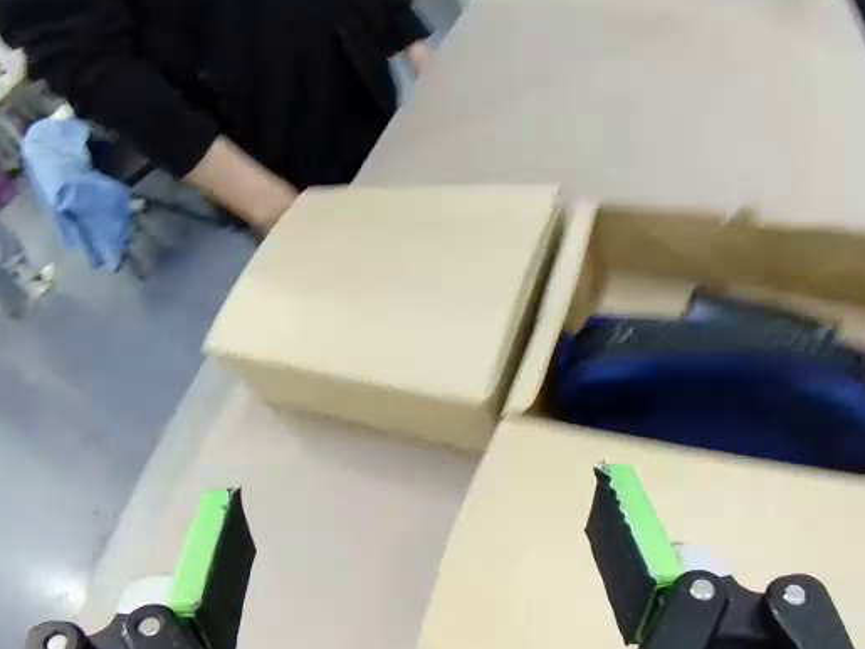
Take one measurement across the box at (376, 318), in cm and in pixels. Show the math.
Real size ≈ 18.7 cm
Edge pixels: (352, 421), (407, 188)
Size in pixels = √((407 - 352)² + (421 - 188)²) = 239 px
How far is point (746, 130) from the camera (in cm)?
50.6
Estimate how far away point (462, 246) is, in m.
0.42
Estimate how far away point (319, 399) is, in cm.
45.5
